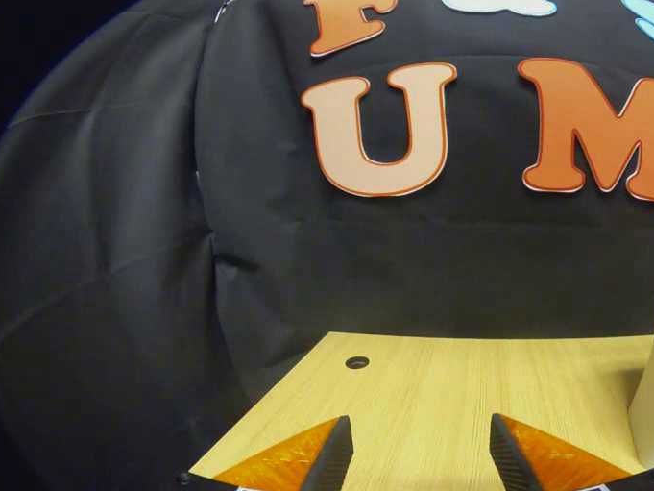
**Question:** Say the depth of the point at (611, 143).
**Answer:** The range from the camera to the point at (611, 143) is 341 millimetres.

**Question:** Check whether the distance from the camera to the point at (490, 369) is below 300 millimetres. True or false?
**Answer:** false

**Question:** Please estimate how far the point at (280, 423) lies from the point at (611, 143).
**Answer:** From the point at (280, 423) to the point at (611, 143) it is 821 millimetres.

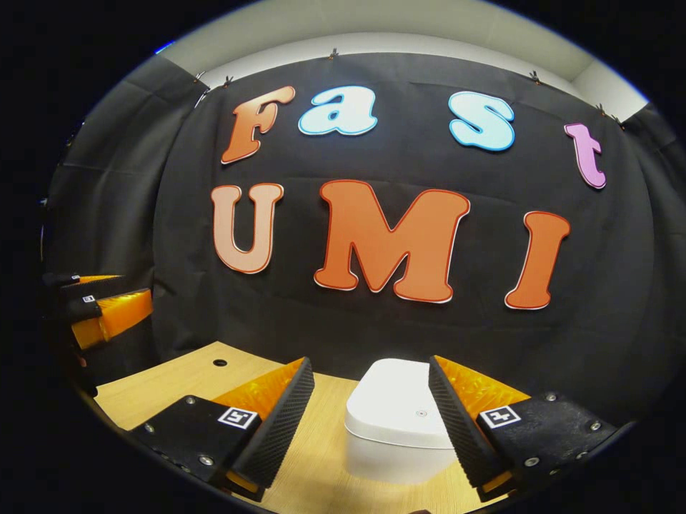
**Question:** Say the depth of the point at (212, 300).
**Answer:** The range from the camera to the point at (212, 300) is 740 millimetres.

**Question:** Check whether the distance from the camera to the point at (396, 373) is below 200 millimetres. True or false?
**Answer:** false

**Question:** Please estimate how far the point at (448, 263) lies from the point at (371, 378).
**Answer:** From the point at (448, 263) to the point at (371, 378) it is 333 millimetres.

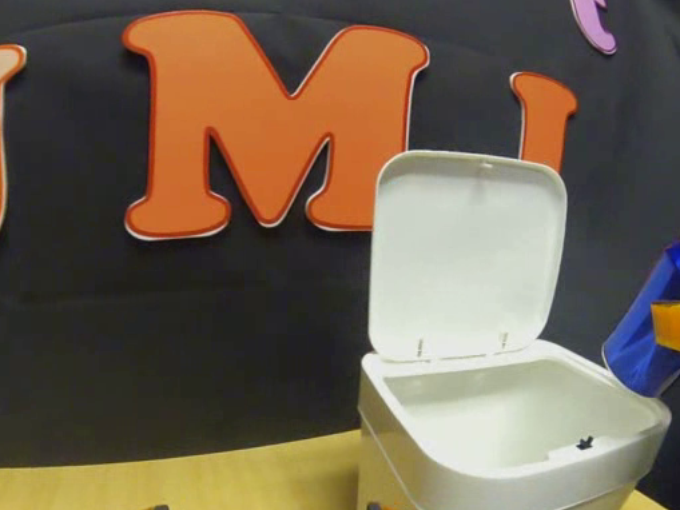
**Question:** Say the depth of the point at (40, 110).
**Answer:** The range from the camera to the point at (40, 110) is 350 millimetres.

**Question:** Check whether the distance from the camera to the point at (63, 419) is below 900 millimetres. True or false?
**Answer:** true

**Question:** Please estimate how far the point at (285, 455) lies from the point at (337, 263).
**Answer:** From the point at (285, 455) to the point at (337, 263) it is 349 millimetres.

